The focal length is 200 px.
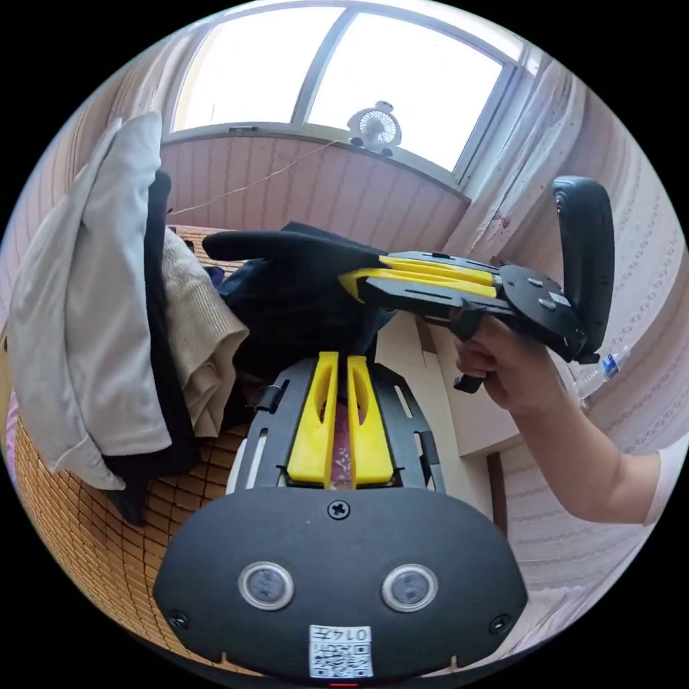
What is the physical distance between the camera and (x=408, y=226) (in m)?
1.198

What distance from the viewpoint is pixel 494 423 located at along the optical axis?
1024 millimetres

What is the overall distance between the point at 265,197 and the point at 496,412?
2.077m

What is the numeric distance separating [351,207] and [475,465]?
6.545ft

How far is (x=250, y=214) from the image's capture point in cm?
113.9

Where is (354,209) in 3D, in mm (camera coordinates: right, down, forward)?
(40, -949, 1144)

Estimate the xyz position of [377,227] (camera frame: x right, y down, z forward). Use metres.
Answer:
(0.205, -0.860, 1.226)

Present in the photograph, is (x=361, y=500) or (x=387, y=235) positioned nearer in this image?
(x=361, y=500)

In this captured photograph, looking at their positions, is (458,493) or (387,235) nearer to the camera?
(458,493)

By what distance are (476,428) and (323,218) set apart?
175.8 cm

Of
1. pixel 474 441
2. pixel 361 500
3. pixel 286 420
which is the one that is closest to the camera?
pixel 361 500

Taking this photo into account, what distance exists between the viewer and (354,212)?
1161 millimetres

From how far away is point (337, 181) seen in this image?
1.006 metres

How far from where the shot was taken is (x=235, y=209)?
1.093 meters

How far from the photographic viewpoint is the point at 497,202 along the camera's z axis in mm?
826

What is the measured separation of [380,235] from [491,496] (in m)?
2.062

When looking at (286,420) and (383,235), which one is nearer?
(286,420)

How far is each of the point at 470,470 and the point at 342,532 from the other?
5.198 ft

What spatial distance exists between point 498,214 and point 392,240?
29.40 inches

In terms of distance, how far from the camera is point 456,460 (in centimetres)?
113.8

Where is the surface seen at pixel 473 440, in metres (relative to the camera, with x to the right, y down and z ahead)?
(0.840, 0.593, 1.119)

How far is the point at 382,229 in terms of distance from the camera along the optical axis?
4.049 ft

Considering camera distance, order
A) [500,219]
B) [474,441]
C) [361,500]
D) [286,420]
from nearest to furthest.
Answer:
[361,500], [286,420], [500,219], [474,441]
